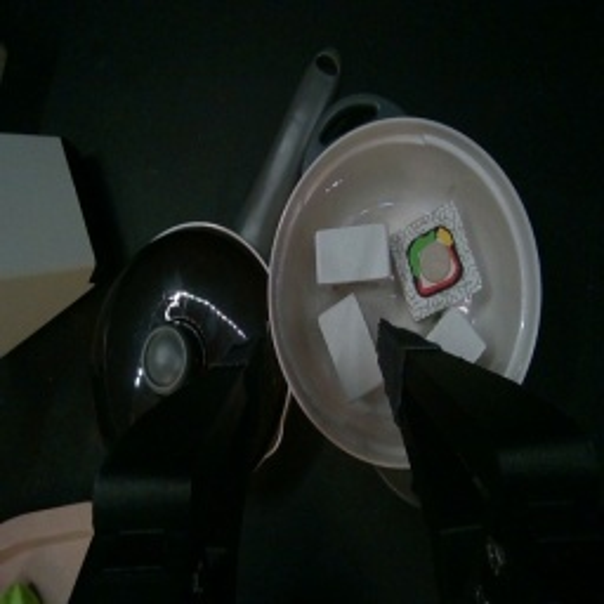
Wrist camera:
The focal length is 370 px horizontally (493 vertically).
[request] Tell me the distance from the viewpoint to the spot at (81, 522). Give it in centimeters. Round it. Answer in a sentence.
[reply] The spot at (81, 522) appears at a camera distance of 22 centimetres.
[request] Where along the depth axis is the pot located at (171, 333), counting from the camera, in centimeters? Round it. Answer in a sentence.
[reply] The pot located at (171, 333) appears at a camera distance of 17 centimetres.
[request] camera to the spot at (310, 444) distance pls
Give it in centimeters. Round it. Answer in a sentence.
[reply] The range from the camera to the spot at (310, 444) is 20 centimetres.
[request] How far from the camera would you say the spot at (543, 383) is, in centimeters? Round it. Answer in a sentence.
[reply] In camera coordinates, the spot at (543, 383) has a depth of 18 centimetres.
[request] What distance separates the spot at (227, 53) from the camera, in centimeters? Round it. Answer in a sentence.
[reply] The distance between the camera and the spot at (227, 53) comes out to 23 centimetres.
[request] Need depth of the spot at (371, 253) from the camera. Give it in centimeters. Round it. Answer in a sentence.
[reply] Along the camera's viewing axis, the spot at (371, 253) is 17 centimetres out.
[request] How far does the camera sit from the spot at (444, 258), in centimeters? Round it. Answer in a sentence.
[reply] The range from the camera to the spot at (444, 258) is 17 centimetres.
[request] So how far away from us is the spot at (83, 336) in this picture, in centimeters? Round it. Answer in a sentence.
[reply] The image puts the spot at (83, 336) at a depth of 24 centimetres.
